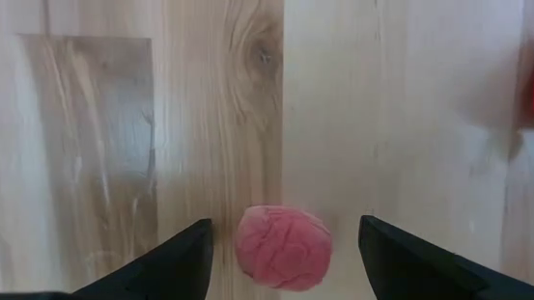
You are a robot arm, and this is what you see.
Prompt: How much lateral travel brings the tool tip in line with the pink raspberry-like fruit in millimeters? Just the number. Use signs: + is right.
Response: -2

